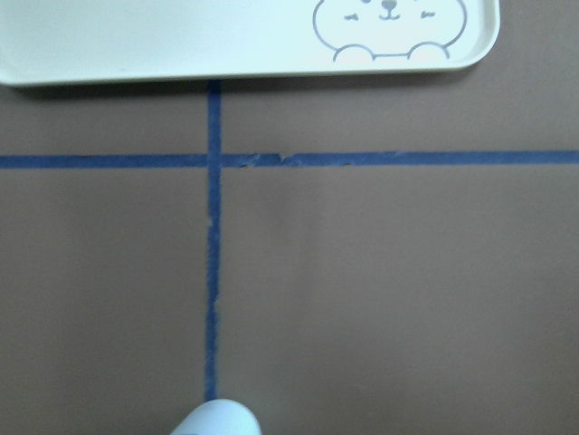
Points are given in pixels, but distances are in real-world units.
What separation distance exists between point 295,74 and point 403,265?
154mm

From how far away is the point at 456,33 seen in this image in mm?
293

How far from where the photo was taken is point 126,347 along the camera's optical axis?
29.2 centimetres

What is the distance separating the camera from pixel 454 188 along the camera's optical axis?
292mm

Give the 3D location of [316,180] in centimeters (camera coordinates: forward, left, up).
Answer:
(29.2, -1.9, 2.5)

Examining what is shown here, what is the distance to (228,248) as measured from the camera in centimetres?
29.2

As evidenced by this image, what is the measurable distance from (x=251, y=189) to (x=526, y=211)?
19.3 cm

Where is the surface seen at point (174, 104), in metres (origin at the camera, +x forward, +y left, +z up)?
(0.293, 0.081, 0.078)

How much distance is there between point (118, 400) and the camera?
0.291 metres

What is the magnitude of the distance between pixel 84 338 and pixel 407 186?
0.250m

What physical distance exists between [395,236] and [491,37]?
0.155 m

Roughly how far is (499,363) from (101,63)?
1.146 feet

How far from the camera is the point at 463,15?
292 mm

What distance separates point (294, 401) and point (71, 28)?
0.304m

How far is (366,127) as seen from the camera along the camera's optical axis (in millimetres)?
293

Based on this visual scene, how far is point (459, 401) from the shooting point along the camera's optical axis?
0.953ft

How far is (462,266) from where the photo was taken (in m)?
0.292

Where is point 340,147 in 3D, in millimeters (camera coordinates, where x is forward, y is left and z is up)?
(292, -36, 48)
